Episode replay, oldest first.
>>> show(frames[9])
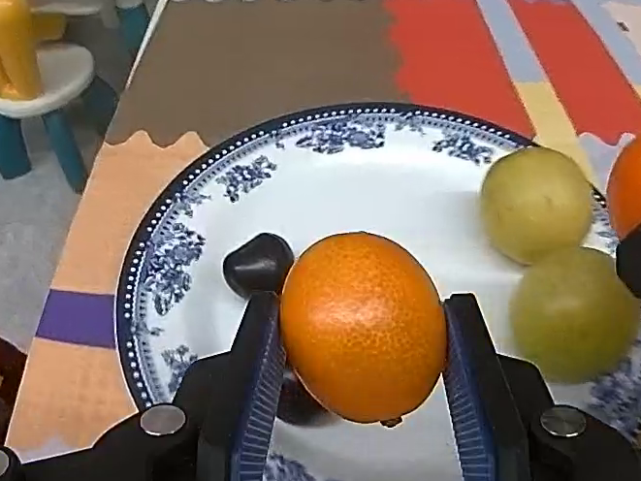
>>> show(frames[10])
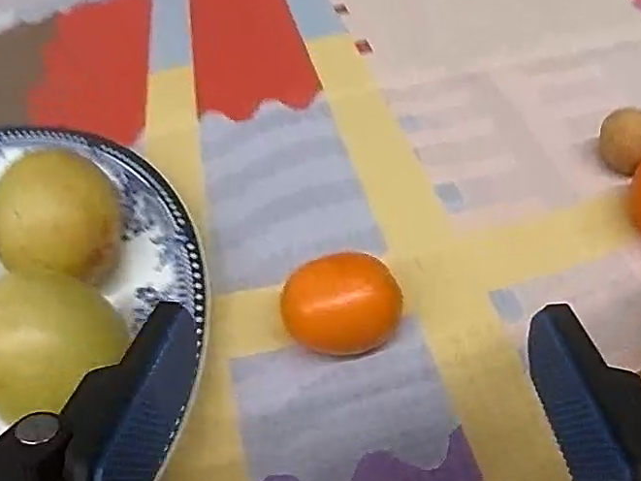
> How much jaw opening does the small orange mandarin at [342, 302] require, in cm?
approximately 3.6 cm
